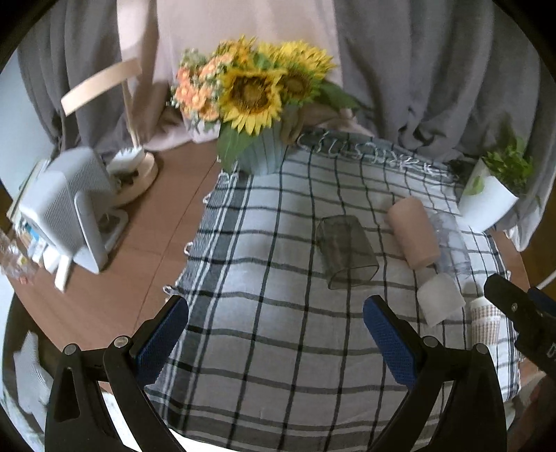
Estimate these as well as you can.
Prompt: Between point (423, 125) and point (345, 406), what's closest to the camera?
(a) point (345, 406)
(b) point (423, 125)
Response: (a) point (345, 406)

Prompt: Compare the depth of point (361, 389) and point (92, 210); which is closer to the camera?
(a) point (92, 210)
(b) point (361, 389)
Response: (b) point (361, 389)

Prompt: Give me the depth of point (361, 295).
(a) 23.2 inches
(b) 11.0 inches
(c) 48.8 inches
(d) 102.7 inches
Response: (b) 11.0 inches

